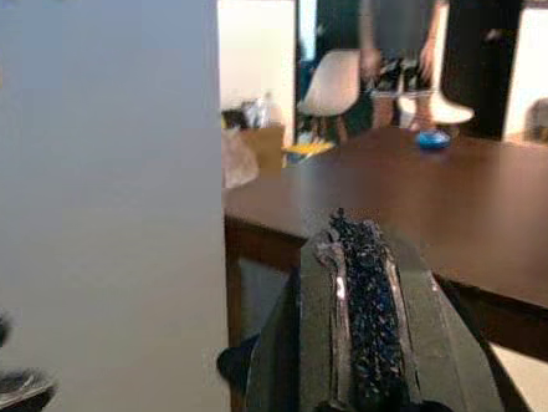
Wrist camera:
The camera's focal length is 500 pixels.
Roughly how far is the surface at <465, 347> from the surface at <382, 344> in the actual scene in meters? Format: JSON
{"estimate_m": 0.014}
If I'm looking through this camera, how far away is the surface at <15, 24> in meters? Format: JSON
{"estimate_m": 0.463}
Need depth of the surface at <495, 176> from the camera. Use meters. Format: JSON
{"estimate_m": 0.872}
